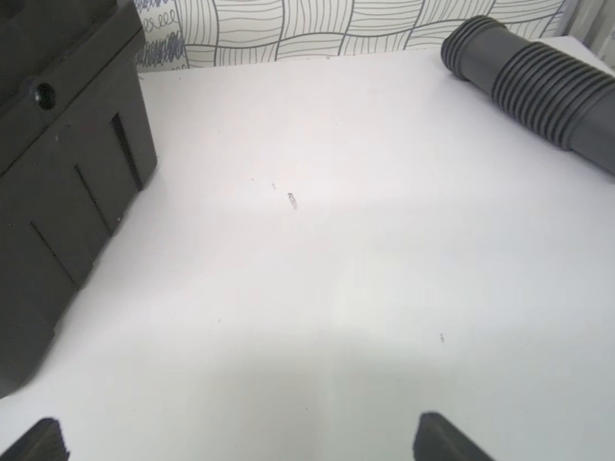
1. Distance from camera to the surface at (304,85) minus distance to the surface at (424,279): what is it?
13.1 centimetres.
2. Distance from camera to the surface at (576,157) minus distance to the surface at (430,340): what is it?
9.8 centimetres.
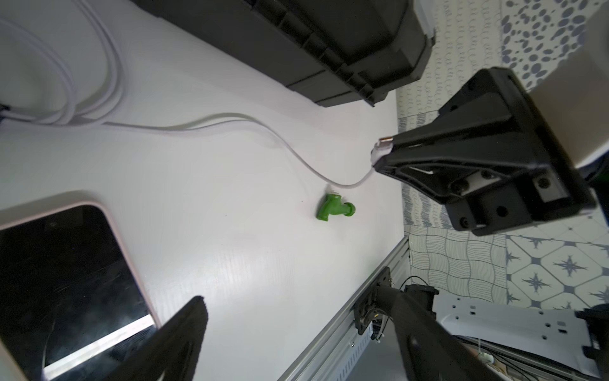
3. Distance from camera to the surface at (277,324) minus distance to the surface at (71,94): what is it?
14.6 centimetres.
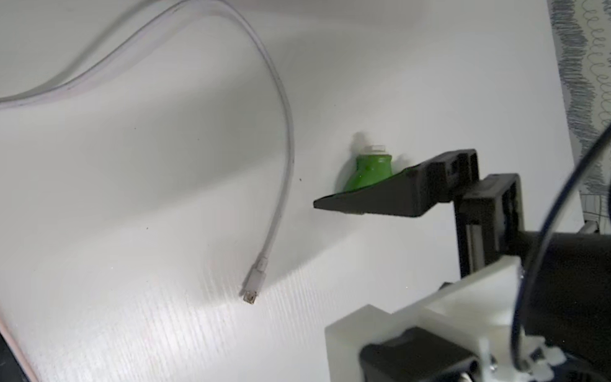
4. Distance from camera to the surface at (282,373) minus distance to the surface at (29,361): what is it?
12.4 centimetres.
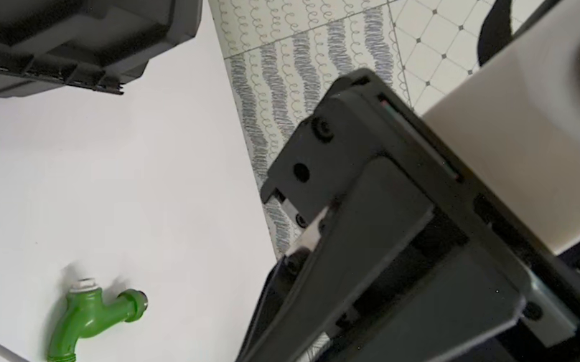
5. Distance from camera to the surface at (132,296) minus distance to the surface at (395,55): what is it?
-28.6 centimetres.
